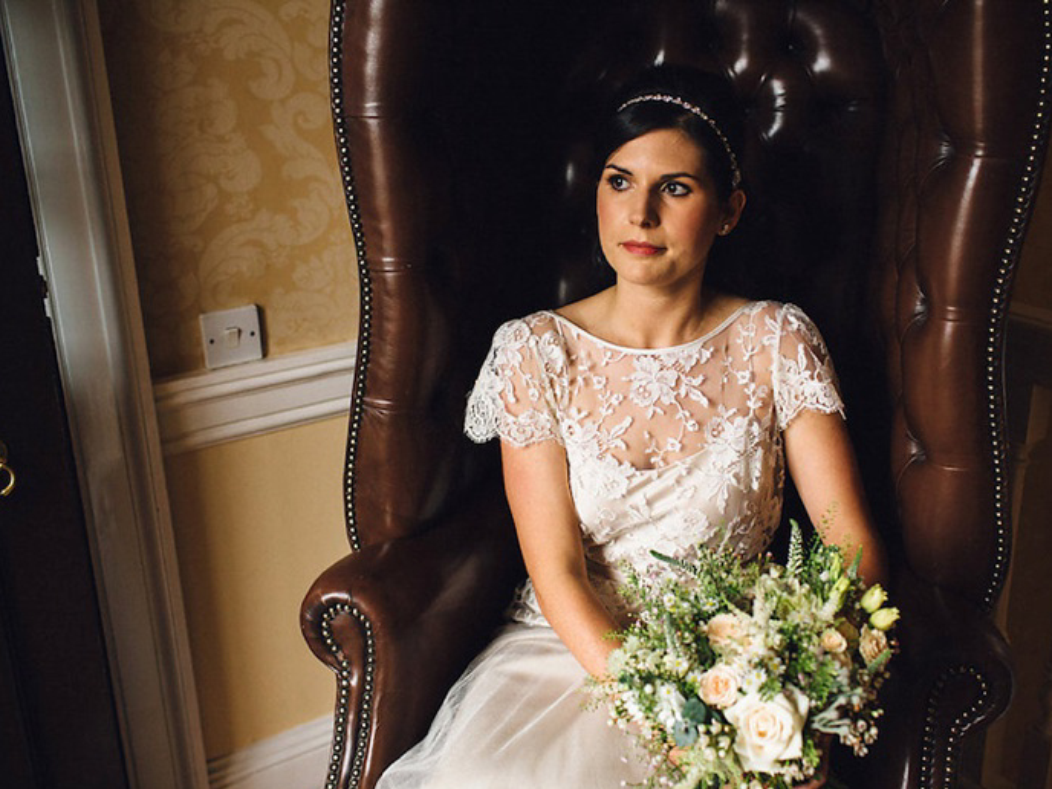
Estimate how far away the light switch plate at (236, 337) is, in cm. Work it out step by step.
Edges: (201, 342), (263, 331)
Actual size ≈ 12.6 cm
Size in the image = √((263 − 201)² + (342 − 331)²) = 63 px
Focal length ≈ 1050 px
Depth = focal length × actual size ÷ size in the image = 1050 × 12.6 ÷ 63 = 210.0 cm
